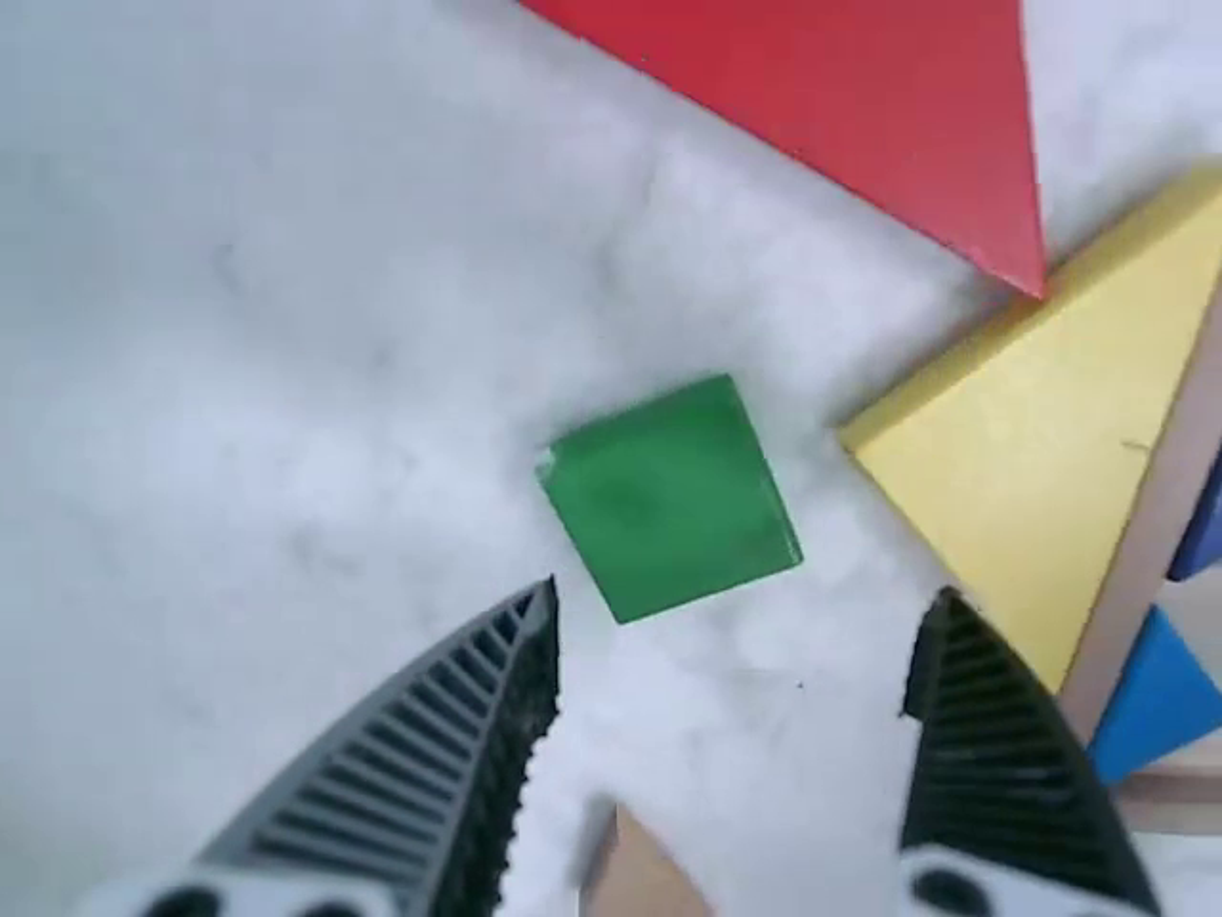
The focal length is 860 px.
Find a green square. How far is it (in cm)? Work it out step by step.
Position in the image: (669, 497)
Edge pixels: (572, 539), (768, 465)
Size in the image = sqrt((768 - 572)**2 + (539 - 465)**2) = 210 px
Real size ~ 3.5 cm
Depth = focal length * real size / size in the image = 860 * 3.5 / 210 = 14.3 cm
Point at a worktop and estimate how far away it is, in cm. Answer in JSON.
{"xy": [231, 383], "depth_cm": 14.2}
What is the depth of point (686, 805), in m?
0.186
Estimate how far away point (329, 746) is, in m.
0.089
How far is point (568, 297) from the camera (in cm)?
13.4
